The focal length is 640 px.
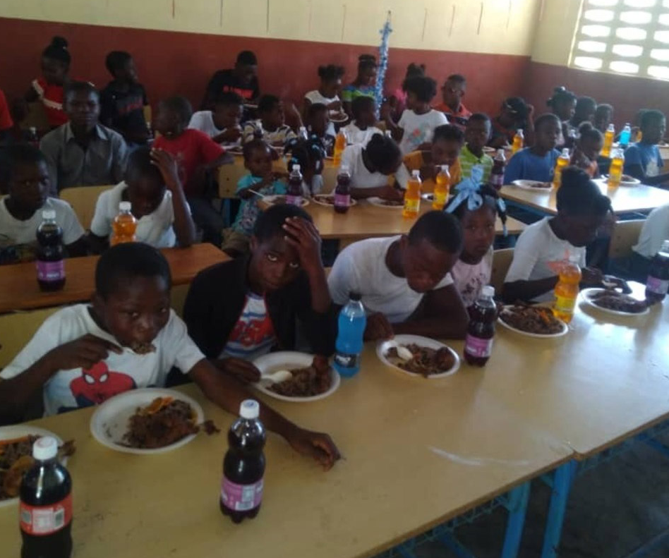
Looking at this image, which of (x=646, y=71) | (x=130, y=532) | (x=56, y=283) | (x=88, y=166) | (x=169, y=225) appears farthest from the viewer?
(x=646, y=71)

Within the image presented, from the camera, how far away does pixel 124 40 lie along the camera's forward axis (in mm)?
6155

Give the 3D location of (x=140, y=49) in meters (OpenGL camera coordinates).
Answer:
(-1.90, 2.25, -6.28)

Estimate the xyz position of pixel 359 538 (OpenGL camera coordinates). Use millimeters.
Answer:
(50, -515, -1273)

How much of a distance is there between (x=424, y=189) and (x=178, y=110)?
5.83 feet

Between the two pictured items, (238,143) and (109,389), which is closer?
(109,389)

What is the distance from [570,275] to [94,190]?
237cm

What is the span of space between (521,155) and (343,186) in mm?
2113

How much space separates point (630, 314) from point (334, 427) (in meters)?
1.55

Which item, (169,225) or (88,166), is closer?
(169,225)

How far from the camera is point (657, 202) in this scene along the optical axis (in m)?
4.80

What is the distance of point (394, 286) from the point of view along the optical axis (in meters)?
2.39

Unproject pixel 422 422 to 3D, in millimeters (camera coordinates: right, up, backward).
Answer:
(233, -380, -1705)

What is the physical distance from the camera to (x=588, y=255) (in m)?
4.35

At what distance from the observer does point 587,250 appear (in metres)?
4.41

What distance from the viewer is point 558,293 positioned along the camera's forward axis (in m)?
2.54

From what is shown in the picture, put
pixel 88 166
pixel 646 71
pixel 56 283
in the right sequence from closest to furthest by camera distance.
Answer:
pixel 56 283
pixel 88 166
pixel 646 71

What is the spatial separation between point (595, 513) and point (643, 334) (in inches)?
33.2

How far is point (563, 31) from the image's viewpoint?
8.68 m

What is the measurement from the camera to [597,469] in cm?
302

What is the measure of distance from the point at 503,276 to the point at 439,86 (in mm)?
6021

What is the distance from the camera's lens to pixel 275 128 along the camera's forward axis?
5.33 metres

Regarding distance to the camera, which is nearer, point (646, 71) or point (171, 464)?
point (171, 464)
